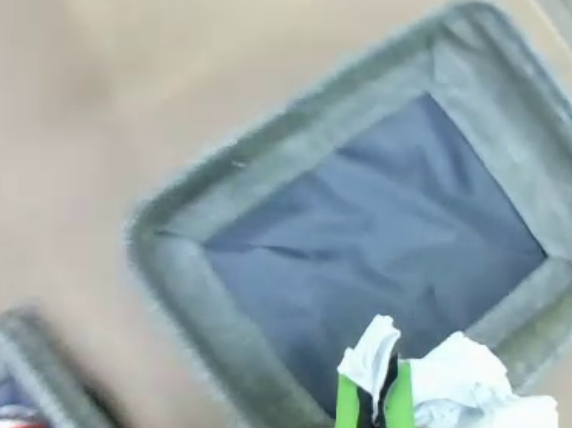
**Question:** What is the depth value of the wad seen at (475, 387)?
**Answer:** 14.6 centimeters

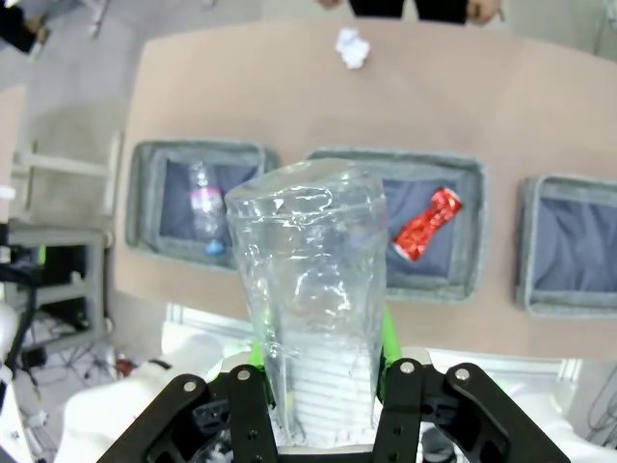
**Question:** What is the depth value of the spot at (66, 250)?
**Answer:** 158.1 centimeters

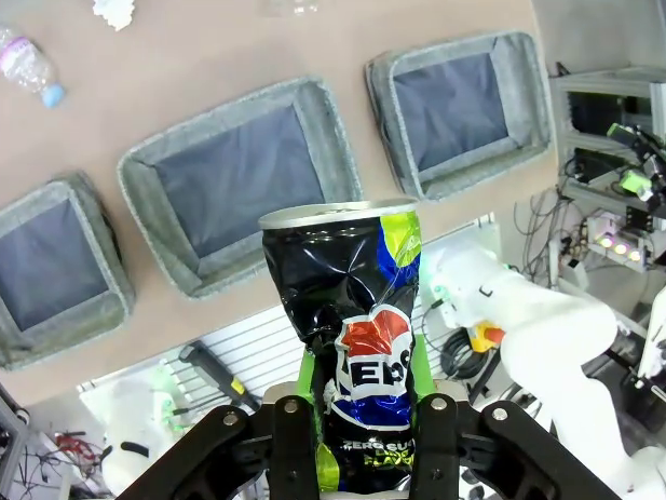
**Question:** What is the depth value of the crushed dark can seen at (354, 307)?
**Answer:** 12.3 centimeters

